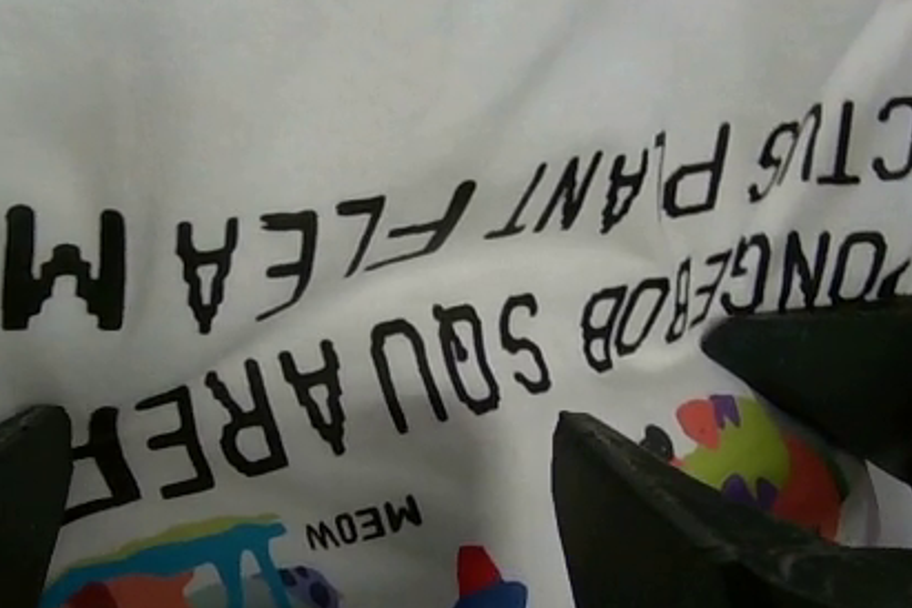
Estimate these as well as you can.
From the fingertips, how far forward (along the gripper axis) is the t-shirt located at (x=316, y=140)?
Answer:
roughly 35 mm
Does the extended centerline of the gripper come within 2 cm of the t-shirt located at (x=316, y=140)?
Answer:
no
